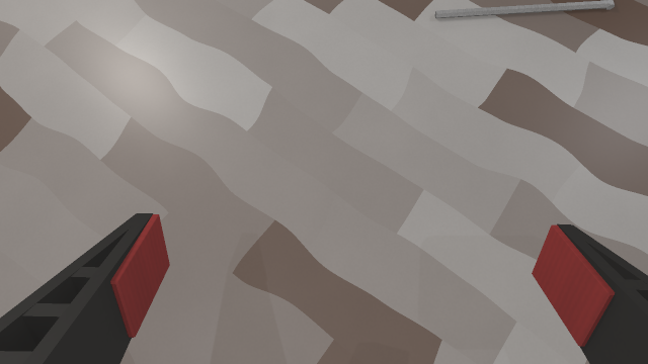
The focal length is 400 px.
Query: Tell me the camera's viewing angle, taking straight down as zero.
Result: 20 deg.
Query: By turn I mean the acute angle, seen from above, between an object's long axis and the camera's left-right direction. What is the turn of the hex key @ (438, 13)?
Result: 3 deg.
